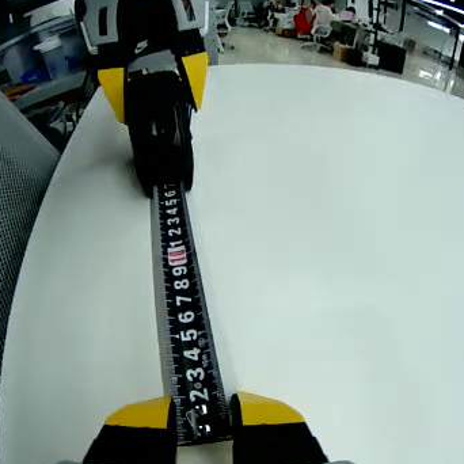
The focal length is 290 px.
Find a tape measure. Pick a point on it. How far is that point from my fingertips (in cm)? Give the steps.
Where the fingertips would meet: pixel (215, 393), depth ≈ 12.5 cm
Tape measure: pixel (189, 353), depth ≈ 12.8 cm
Ahead = object depth - fingertip depth = 12.8 - 12.5 = 0.3 cm
Right of the fingertips ≈ -1.2 cm
Down from the fingertips ≈ -2.0 cm
Straight-line distance = sqrt(ahead^2 + right^2 + down^2) = sqrt(0.3^2 + (-1.2)^2 + (-2.0)^2) = 2.4 cm
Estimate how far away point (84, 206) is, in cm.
22.0
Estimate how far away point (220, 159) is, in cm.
24.8
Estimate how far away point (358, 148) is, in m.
0.261
